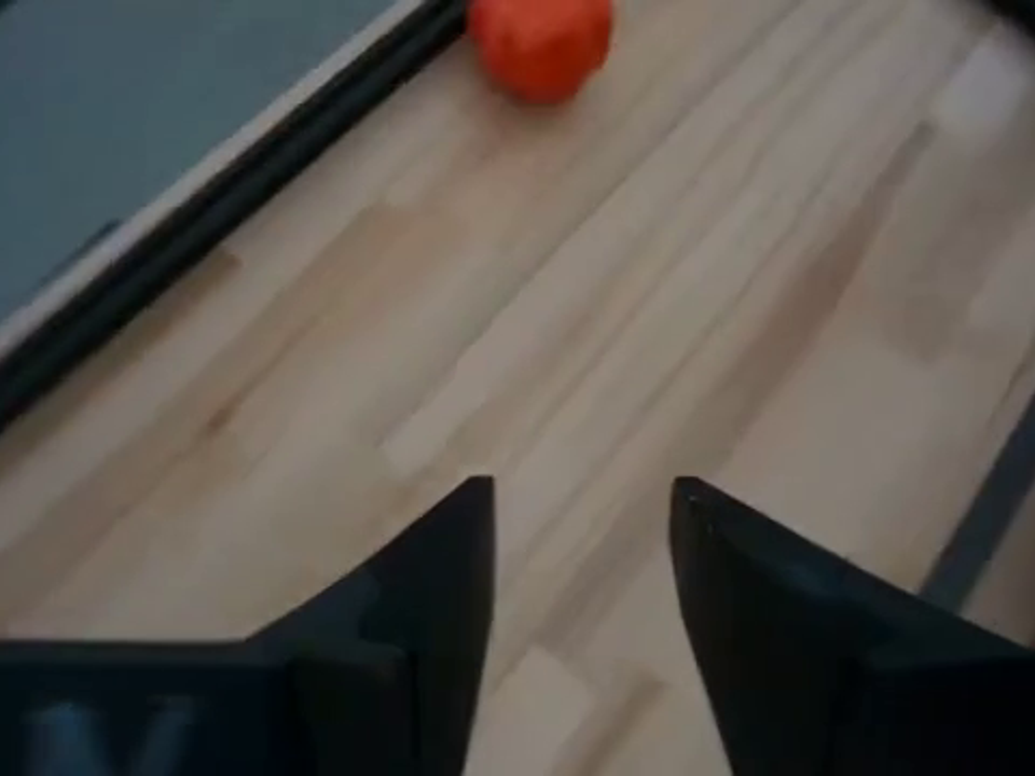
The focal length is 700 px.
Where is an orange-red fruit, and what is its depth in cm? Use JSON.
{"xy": [542, 39], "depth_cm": 35.9}
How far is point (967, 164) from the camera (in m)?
0.456
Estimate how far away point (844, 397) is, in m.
0.400
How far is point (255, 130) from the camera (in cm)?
36.4
